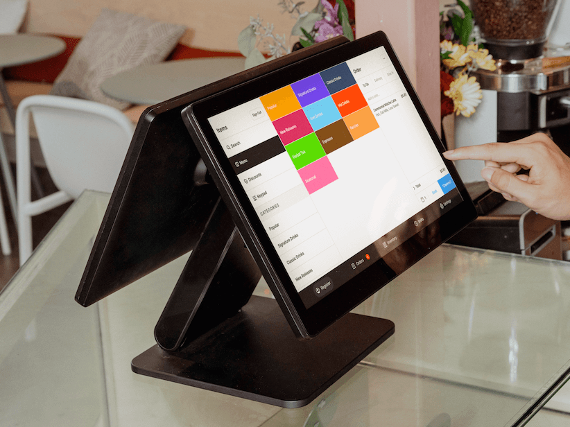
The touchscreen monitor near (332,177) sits 106.4 cm from the camera.
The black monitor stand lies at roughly 115.6 cm from the camera.
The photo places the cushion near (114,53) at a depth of 339.9 cm.
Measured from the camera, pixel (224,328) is 116.2 cm away.
